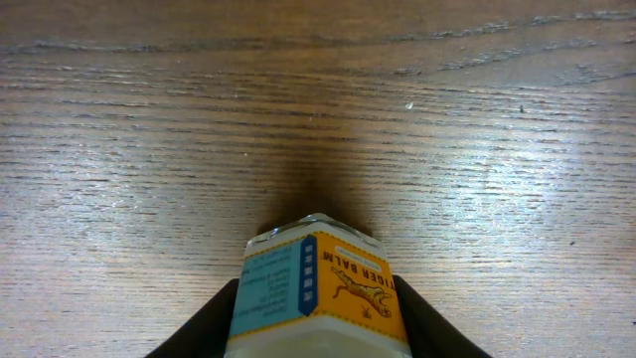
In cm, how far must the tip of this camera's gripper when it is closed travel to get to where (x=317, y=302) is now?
3.1

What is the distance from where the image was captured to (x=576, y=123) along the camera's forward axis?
77 mm

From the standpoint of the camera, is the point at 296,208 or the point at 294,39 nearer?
the point at 294,39

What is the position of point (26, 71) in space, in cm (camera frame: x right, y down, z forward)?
(-6.1, -2.3, 6.7)

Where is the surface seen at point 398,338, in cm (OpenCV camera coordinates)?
(1.7, 3.5, 7.0)

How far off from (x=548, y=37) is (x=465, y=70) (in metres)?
0.02

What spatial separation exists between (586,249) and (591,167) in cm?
3.3

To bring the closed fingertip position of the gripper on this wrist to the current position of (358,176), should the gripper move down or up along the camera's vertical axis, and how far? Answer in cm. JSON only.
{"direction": "up", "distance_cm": 3.5}

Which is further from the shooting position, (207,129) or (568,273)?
(568,273)

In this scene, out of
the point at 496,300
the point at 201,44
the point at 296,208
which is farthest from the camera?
the point at 496,300

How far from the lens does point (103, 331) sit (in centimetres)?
11.8

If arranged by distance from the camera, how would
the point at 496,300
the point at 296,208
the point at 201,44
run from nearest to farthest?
the point at 201,44
the point at 296,208
the point at 496,300

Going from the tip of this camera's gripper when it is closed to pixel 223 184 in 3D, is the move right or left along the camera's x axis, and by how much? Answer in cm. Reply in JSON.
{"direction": "left", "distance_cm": 2.4}

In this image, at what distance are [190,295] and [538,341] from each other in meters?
0.14

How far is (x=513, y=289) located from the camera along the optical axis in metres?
0.11

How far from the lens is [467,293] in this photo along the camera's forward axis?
112 millimetres

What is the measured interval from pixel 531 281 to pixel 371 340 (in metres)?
0.08

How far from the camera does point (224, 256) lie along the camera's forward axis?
98 mm

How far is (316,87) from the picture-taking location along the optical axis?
7.0 cm

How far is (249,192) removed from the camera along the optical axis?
85mm

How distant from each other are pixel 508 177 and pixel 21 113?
4.68 inches

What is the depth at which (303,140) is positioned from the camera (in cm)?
7.8

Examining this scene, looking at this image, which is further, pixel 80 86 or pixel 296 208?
pixel 296 208

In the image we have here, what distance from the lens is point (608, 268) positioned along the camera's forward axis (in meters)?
0.11

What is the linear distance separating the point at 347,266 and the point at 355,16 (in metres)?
0.06

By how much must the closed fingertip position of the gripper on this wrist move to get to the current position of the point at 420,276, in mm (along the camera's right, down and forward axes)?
(35, -2, 11)

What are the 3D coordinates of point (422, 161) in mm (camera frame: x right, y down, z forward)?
(26, -5, 82)
